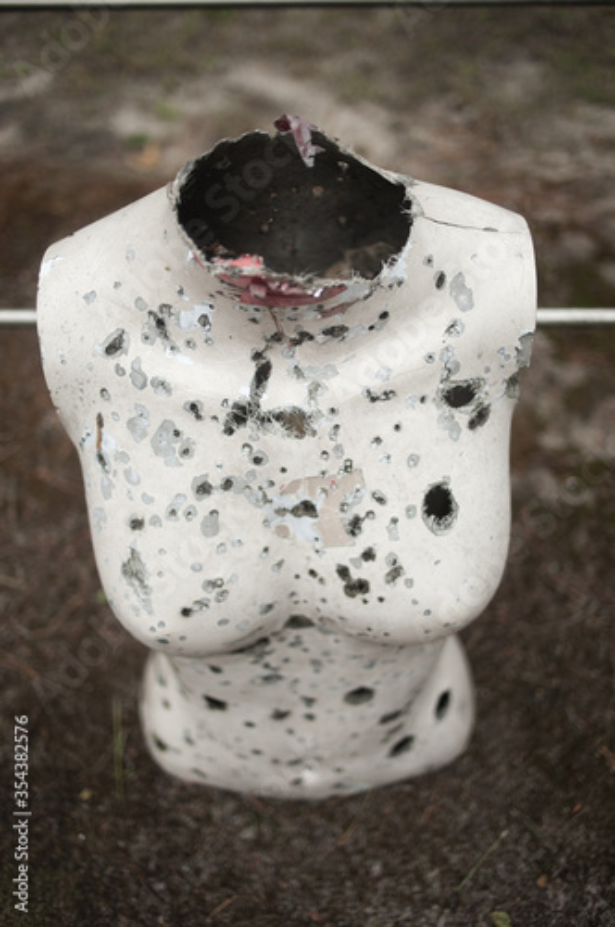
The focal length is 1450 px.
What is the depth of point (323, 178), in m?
1.09
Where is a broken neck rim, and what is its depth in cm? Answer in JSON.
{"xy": [293, 221], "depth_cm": 113.1}
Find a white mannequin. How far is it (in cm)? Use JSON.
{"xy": [295, 457], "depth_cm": 112.3}
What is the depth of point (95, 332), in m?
1.09
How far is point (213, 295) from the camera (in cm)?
104.5
